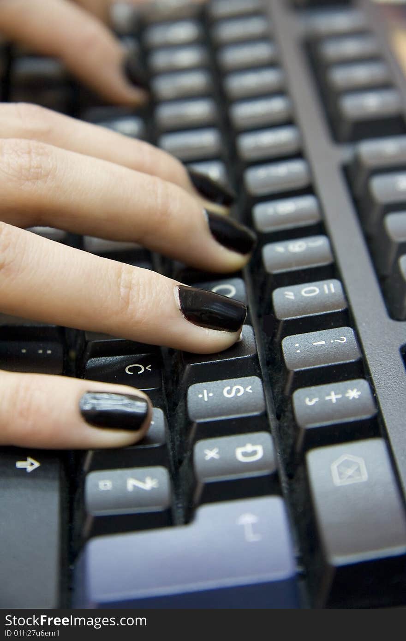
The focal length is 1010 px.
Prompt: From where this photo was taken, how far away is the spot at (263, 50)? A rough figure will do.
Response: The depth is 10 inches.

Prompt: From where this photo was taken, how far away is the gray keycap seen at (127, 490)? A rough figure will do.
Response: The depth is 7 inches.

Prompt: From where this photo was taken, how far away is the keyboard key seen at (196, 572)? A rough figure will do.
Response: The depth is 6 inches.

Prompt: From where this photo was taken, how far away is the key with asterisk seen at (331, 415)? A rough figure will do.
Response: The depth is 7 inches.

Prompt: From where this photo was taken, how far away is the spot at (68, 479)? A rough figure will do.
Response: The depth is 7 inches.

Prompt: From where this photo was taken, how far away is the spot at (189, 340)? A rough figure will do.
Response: The depth is 7 inches.

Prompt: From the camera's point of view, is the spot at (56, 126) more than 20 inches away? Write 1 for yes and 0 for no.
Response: 0

